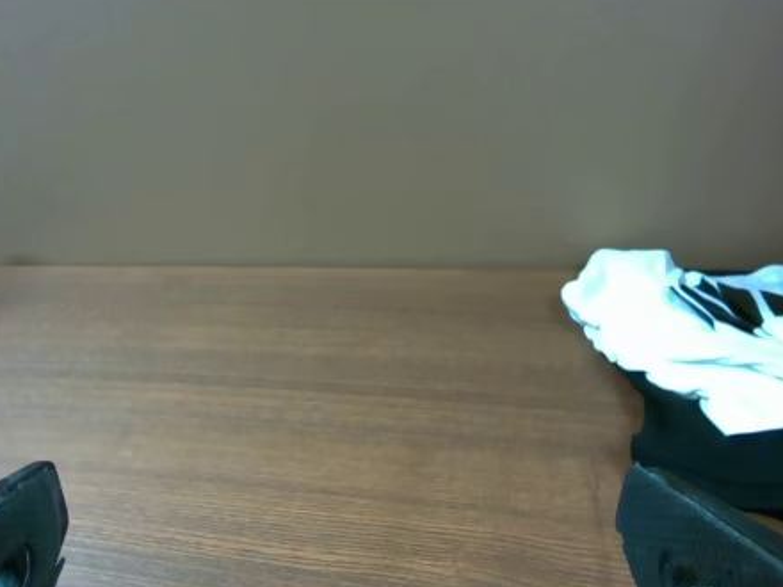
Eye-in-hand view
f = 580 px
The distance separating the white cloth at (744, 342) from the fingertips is 16.4 inches.
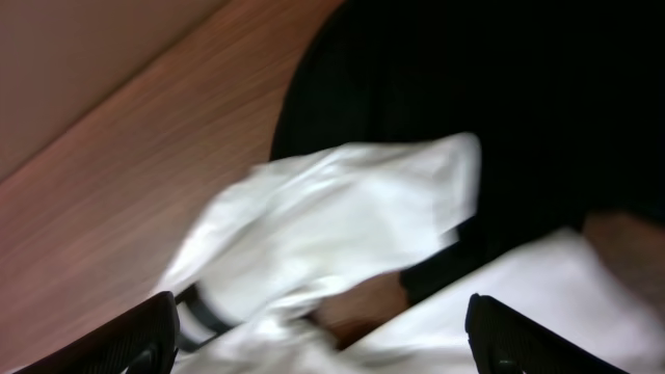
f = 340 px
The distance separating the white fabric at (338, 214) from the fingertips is 8.1 inches.
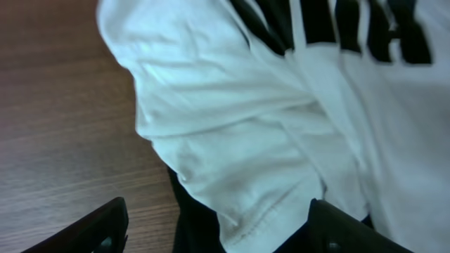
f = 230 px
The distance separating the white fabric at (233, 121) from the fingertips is 2.9 inches.
